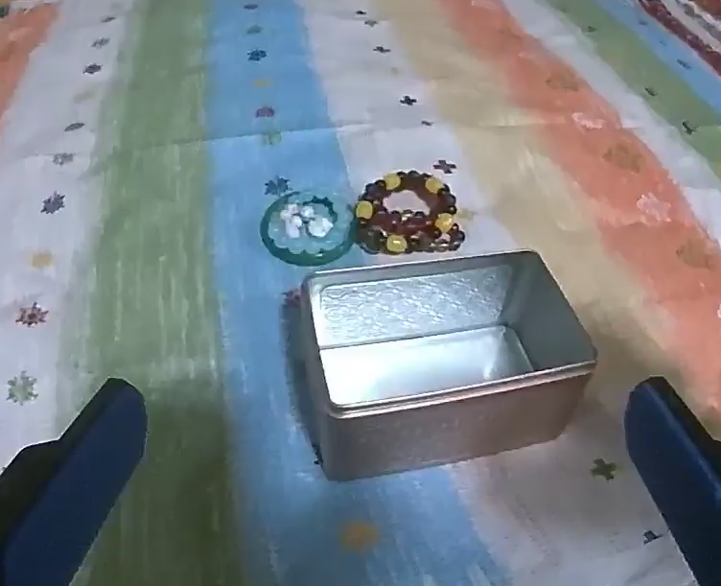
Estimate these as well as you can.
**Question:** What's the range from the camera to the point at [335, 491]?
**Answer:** Approximately 301 millimeters.

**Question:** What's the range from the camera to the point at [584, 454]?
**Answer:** Approximately 316 millimeters.

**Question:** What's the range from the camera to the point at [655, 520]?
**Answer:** Approximately 273 millimeters.

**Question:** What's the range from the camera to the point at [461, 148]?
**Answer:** Approximately 513 millimeters.

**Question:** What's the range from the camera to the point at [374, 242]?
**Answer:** Approximately 427 millimeters.

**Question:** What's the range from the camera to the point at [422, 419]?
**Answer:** Approximately 275 millimeters.

